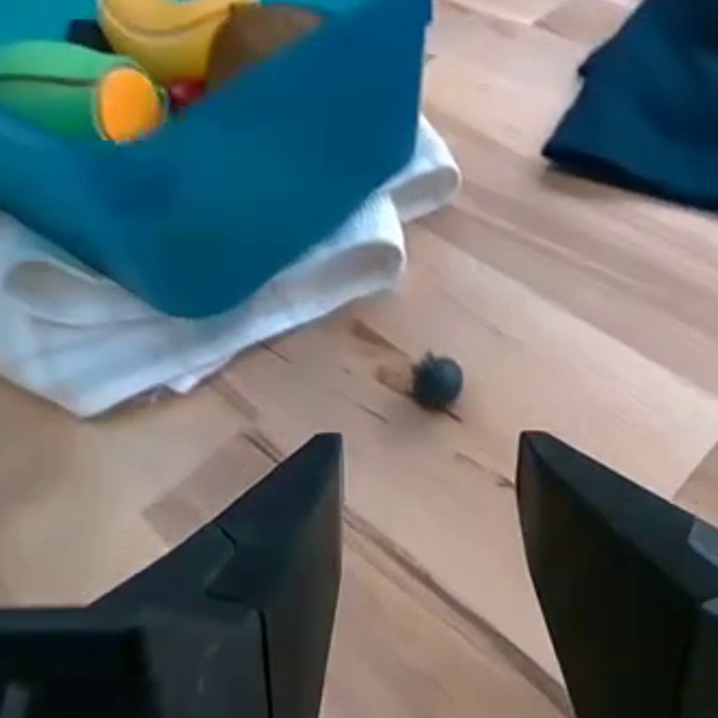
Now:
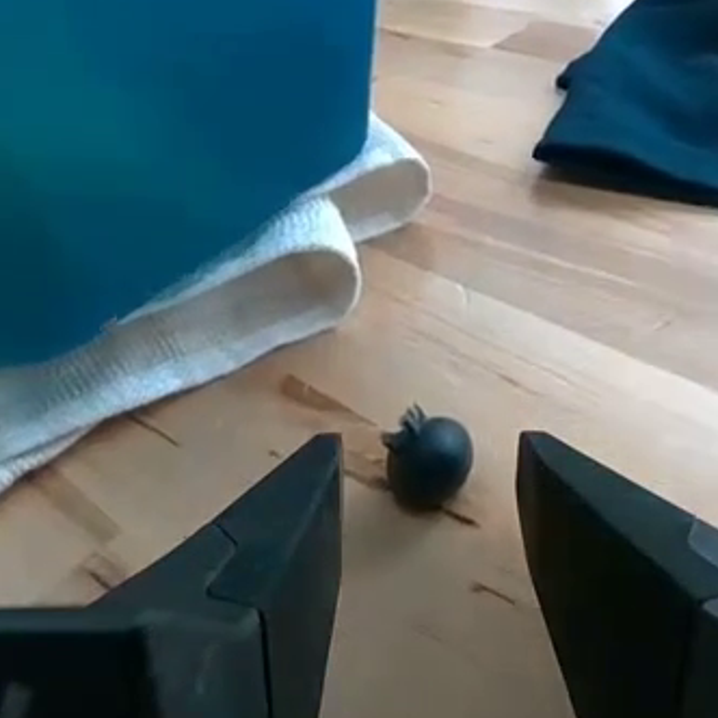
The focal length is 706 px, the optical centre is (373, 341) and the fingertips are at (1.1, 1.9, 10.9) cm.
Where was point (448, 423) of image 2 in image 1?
[450, 363]
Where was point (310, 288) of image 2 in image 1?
[372, 263]
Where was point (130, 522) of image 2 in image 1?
[264, 409]
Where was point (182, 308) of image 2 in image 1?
[292, 276]
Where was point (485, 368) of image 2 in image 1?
[484, 322]
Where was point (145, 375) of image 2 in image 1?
[270, 318]
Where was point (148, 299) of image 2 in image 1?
[272, 274]
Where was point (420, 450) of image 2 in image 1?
[431, 378]
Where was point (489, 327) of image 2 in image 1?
[490, 291]
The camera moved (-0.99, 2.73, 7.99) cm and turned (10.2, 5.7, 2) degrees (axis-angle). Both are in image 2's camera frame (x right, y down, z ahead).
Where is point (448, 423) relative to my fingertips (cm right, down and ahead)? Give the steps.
Match in image 1: (450, 363)
Lens distortion: small
With the camera's turn undone = (450, 363) rotated by (-10.2, -5.7, -2) degrees = (383, 489)
Parallax in y = 489 - 423 = 66 px
Pixels from centre = 489 - 341 = 148 px
Depth = (focal length * move down - pixels from centre * move ahead) / parallax = (706 * 2.73 - 148 * 7.99) / 66 = (1927.38 - 1182.52) / 66 = 744.86 / 66 = 11.3 cm
Right of the camera = (x - centre x) * depth / focal length = (448 - 373) * 11.3 / 706 = 1.2 cm
Down from the camera = (y - centre y) * depth / focal length = (423 - 341) * 11.3 / 706 = 1.3 cm
From the fingertips = (right, down, depth) - fingertips = (1.2, 1.3, 11.3) - (1.1, 1.9, 10.9) = (0.1, -0.6, 0.4) cm
Would closing now pinch that exact spot? maybe
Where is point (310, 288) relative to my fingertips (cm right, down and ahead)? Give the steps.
Match in image 1: (372, 263)
Lens distortion: small
With the camera's turn undone = (372, 263) rotated by (-10.2, -5.7, -2) degrees = (301, 390)
Parallax in y = 390 - 288 = 102 px
Pixels from centre = 390 - 341 = 49 px
Depth = (focal length * move down - pixels from centre * move ahead) / parallax = (706 * 2.73 - 49 * 7.99) / 102 = (1927.38 - 391.51) / 102 = 1535.87 / 102 = 15.1 cm
Right of the camera = (x - centre x) * depth / focal length = (310 - 373) * 15.1 / 706 = -1.3 cm
Down from the camera = (y - centre y) * depth / focal length = (288 - 341) * 15.1 / 706 = -1.1 cm
From the fingertips = (right, down, depth) - fingertips = (-1.3, -1.1, 15.1) - (1.1, 1.9, 10.9) = (-2.4, -3.0, 4.2) cm
Would closing now pinch that exact spot? no
